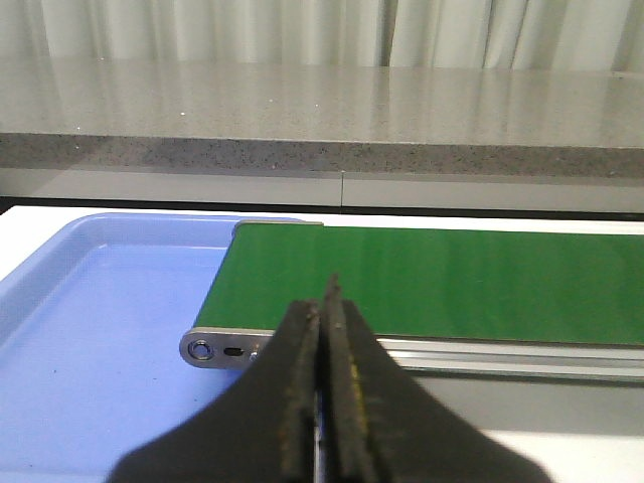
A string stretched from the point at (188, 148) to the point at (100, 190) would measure 13.5 cm.
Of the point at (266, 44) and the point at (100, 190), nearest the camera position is the point at (100, 190).
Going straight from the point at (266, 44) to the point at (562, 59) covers 68.5 cm.
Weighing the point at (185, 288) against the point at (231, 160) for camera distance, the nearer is the point at (185, 288).
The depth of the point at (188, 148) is 59.8 cm.
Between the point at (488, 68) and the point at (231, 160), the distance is 75.2 cm.
